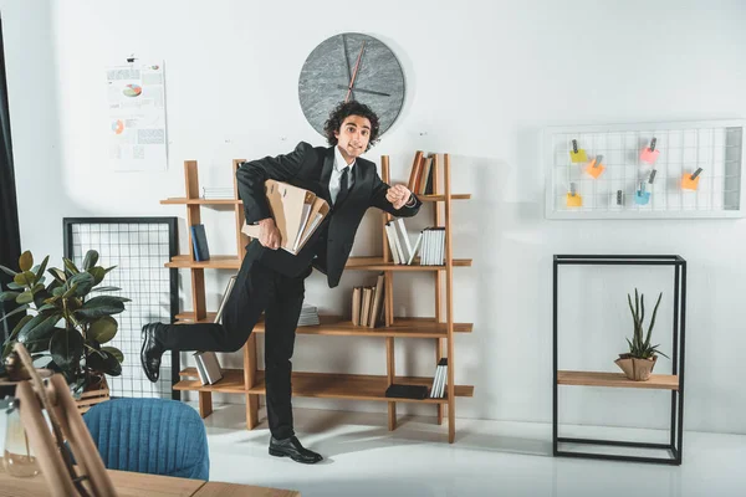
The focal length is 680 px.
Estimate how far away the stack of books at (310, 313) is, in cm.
399.4
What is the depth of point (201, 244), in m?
4.070
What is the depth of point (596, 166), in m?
3.758
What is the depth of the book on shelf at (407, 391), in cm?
385.9
